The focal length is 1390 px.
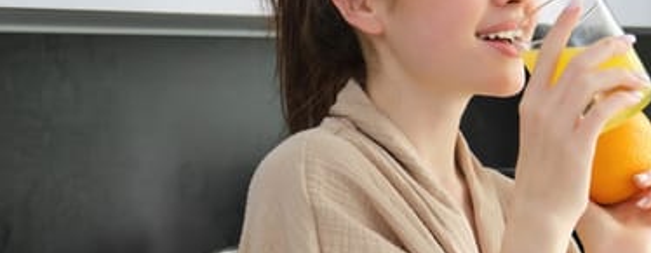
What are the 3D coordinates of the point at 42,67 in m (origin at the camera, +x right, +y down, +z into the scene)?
(-0.38, -0.08, 1.86)

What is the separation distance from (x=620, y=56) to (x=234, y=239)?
1149mm

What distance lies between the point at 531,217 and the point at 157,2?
2.34ft

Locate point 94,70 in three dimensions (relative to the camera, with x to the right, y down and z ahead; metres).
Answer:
(-0.31, -0.08, 1.90)

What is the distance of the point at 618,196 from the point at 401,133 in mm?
179

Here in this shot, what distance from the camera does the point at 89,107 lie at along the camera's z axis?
1.90 m

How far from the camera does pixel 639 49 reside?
2.33 metres

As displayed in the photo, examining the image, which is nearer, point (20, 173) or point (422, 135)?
point (422, 135)

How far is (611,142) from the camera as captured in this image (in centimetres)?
102

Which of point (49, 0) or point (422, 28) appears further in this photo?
point (49, 0)

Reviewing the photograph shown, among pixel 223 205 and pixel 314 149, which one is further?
pixel 223 205

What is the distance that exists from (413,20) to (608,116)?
0.55ft

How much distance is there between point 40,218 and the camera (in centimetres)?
186

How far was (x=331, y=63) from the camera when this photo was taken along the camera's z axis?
3.69 ft

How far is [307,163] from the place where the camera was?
0.95 m

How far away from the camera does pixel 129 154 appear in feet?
6.34

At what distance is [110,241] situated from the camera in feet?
6.30

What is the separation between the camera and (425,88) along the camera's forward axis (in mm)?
1042

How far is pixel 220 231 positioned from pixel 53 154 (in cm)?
29

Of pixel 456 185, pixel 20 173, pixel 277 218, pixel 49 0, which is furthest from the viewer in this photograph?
pixel 20 173

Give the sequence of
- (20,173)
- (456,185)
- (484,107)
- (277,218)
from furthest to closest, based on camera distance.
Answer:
(484,107) > (20,173) > (456,185) > (277,218)

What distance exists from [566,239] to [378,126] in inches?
6.7

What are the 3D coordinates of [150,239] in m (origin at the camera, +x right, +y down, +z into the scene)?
(-0.24, 0.16, 1.96)
